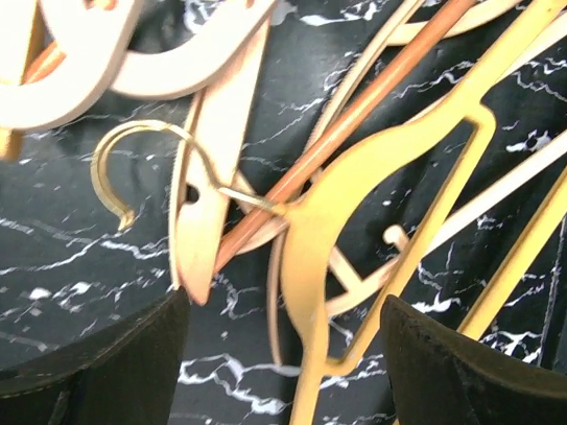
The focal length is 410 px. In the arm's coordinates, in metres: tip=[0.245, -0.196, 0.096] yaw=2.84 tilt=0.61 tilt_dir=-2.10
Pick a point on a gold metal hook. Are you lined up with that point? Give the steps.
Gold metal hook: at (104, 192)
Going straight down, the gripper lands at: (261, 247)
Offset right in the picture ≈ -0.078 m
Offset up in the picture ≈ 0.032 m
Picture right, in the arm's axes = (cos(yaw), sin(yaw)) = (cos(2.84), sin(2.84)) = (-0.955, 0.297)
Picture up, in the arm's axes = (-sin(yaw), cos(yaw)) = (-0.297, -0.955)
Move = offset right × picture right + offset up × picture up = -0.078 × (-0.955, 0.297) + 0.032 × (-0.297, -0.955) = (0.065, -0.054) m
Target = tip + move = (0.245, -0.196) + (0.065, -0.054) = (0.310, -0.250) m
Length of the move = √(0.065² + (-0.054)²) = 0.085 m
Lined up (within 0.02 m)? 0.085 ≥ 0.02, so no
